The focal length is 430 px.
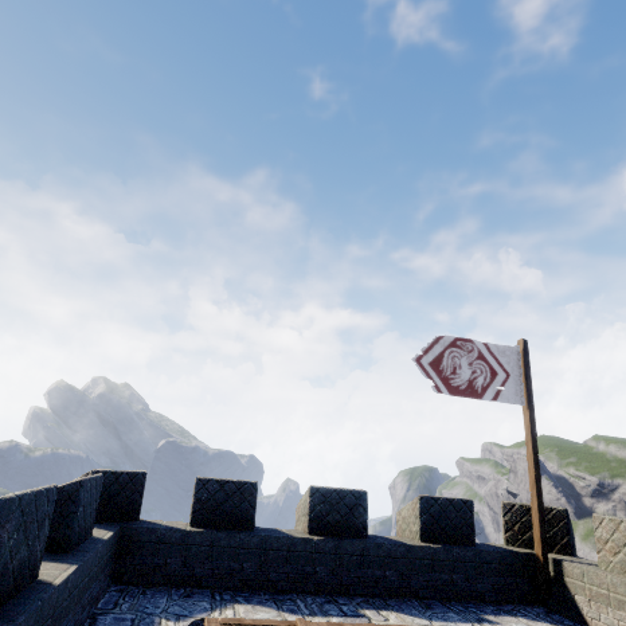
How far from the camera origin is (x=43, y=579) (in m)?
4.49

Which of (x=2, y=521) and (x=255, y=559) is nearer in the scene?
(x=2, y=521)

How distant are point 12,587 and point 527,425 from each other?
1019cm

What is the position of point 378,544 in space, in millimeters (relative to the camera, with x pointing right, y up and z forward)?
(1323, -4942, 9206)

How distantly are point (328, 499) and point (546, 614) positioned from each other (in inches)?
189

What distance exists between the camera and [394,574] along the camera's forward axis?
911 centimetres

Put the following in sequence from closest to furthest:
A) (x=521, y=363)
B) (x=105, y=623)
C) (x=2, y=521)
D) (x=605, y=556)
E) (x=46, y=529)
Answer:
(x=2, y=521), (x=46, y=529), (x=105, y=623), (x=605, y=556), (x=521, y=363)

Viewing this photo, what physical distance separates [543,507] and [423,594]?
323cm

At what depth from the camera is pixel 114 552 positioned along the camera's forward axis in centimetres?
766

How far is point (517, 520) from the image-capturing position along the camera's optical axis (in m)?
10.6

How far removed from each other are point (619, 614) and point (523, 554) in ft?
6.62

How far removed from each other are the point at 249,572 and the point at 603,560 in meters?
6.86

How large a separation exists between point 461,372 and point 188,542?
6.97 meters

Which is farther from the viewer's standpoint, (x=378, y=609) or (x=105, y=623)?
(x=378, y=609)

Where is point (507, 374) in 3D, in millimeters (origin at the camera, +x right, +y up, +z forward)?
(4547, -1511, 10705)

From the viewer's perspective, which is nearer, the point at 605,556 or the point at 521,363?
the point at 605,556

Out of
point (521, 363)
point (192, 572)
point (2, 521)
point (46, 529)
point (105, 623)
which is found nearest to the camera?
point (2, 521)

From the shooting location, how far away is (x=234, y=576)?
8320mm

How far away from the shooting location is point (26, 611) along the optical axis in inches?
142

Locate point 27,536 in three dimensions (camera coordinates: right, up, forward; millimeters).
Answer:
(-2878, -2269, 4045)

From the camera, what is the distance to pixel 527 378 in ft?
35.2

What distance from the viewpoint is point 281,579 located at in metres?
8.52

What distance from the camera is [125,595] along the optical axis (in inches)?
286
